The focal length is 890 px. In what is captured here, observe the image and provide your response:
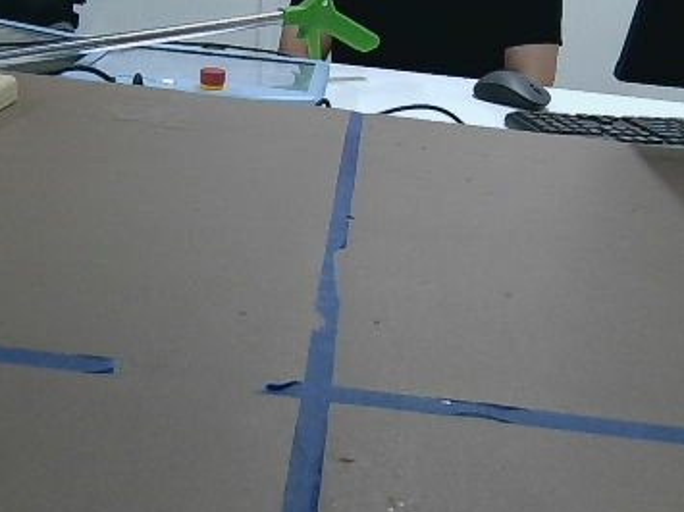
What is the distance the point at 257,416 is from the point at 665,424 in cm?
14.7

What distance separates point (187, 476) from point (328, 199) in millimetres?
259

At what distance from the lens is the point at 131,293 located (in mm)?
368

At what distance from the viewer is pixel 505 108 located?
1198 mm

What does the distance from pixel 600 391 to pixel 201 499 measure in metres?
0.16

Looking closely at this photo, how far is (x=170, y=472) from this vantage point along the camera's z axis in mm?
266

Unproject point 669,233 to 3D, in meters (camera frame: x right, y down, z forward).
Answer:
(0.186, -0.013, 0.510)

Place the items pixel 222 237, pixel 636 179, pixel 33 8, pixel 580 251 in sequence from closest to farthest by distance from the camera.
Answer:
pixel 222 237
pixel 580 251
pixel 636 179
pixel 33 8

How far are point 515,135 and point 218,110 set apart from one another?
0.723 feet

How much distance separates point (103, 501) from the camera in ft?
0.82

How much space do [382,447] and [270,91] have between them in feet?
2.54

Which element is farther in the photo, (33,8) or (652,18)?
(33,8)

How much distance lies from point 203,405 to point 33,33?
39.03 inches

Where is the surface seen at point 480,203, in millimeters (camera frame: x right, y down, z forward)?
(81, -31, 523)

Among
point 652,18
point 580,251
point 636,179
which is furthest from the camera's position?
point 652,18

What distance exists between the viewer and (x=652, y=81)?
728 millimetres

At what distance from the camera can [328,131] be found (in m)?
0.62

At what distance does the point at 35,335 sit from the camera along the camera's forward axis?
329 millimetres

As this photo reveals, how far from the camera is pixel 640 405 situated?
1.092 ft

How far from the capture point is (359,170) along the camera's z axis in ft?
1.82

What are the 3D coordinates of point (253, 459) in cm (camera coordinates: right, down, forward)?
(-2.7, 6.3, 27.6)

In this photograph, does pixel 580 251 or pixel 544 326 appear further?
pixel 580 251

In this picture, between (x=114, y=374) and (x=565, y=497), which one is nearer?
(x=565, y=497)
